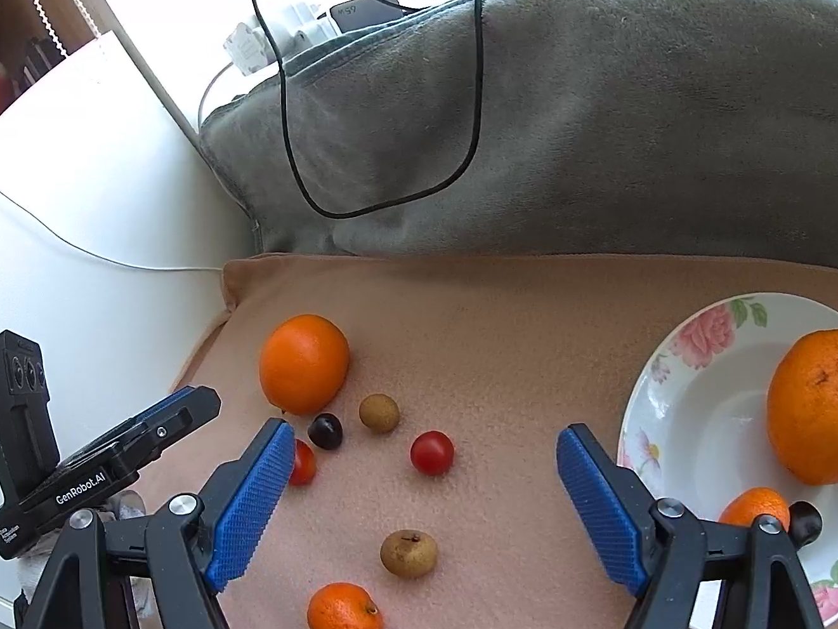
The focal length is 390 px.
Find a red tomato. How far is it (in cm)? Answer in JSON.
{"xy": [432, 449], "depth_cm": 20.9}
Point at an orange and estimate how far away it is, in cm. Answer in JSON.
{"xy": [306, 358], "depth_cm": 26.5}
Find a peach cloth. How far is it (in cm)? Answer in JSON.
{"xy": [489, 352], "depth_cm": 25.6}
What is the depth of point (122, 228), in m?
0.318
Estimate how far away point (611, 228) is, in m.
0.220
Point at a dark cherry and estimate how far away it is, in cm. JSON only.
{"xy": [327, 430], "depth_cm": 25.4}
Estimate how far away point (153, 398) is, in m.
0.370
